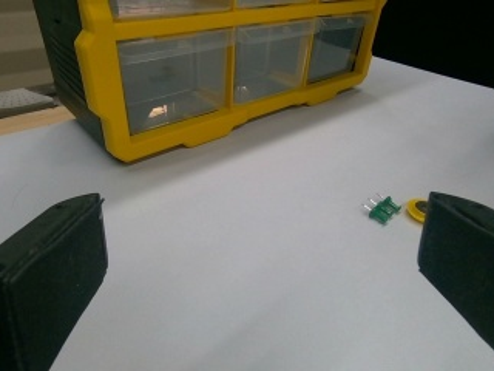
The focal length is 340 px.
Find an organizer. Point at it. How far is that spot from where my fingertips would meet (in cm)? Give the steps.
Where the fingertips would meet: at (256, 207), depth: about 11.4 cm
Organizer: at (173, 68), depth: about 30.0 cm
Ahead = object depth - fingertip depth = 30.0 - 11.4 = 18.6 cm
Right of the fingertips: about -5.8 cm
Down from the fingertips: about -11.2 cm
Distance = sqrt(ahead^2 + right^2 + down^2) = sqrt(18.6^2 + (-5.8)^2 + (-11.2)^2) = 22.5 cm
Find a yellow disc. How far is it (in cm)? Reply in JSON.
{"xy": [416, 204], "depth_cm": 26.9}
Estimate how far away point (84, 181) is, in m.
0.288
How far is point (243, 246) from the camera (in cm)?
23.3
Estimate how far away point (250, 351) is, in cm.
17.3
